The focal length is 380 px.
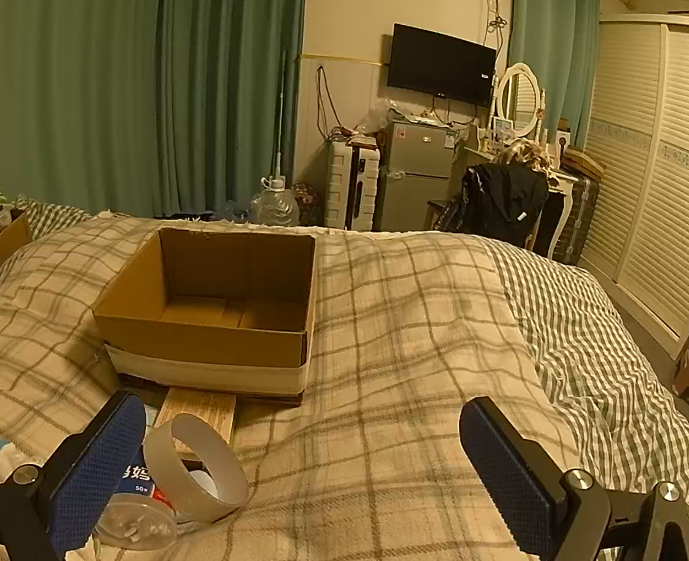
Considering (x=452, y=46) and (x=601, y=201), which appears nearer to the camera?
(x=452, y=46)

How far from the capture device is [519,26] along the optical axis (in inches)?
79.63

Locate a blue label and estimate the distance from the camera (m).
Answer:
(135, 485), 0.193 m

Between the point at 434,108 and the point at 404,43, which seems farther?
the point at 434,108

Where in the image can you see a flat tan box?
(200,411)

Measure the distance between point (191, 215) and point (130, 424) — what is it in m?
2.64

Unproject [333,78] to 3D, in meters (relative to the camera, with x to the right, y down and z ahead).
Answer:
(-0.046, -1.291, 2.182)

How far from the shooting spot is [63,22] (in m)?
0.87

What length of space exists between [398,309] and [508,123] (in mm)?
2361

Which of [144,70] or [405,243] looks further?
[144,70]

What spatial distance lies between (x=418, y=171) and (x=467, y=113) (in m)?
0.69

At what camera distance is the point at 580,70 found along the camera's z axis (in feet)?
7.07

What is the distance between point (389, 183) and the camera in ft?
7.00

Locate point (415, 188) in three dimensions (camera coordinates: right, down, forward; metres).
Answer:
(0.429, -0.544, 2.172)

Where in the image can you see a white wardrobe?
(672,169)

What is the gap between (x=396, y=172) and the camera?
2.11 m

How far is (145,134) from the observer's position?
1.97 meters

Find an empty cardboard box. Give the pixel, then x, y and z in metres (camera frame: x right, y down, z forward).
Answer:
(213,304), at (-0.185, 0.033, 0.509)

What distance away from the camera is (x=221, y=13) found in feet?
6.15

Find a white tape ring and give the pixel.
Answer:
(197, 466)

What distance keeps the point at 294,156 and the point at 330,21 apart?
961 millimetres

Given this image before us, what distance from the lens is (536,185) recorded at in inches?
55.94
